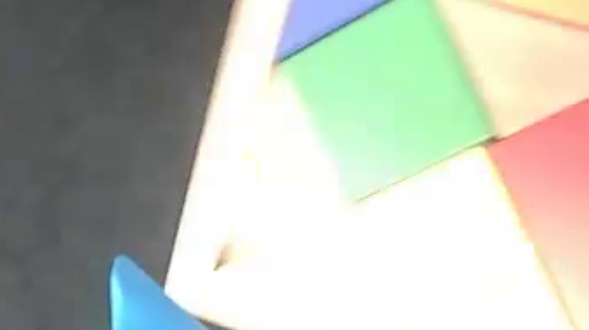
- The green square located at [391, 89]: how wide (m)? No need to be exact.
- 0.03 meters
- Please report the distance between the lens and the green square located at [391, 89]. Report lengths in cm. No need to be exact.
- 17 centimeters
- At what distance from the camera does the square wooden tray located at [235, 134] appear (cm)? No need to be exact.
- 19 centimeters
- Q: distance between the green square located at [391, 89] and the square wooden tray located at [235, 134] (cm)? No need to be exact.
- 4 centimeters
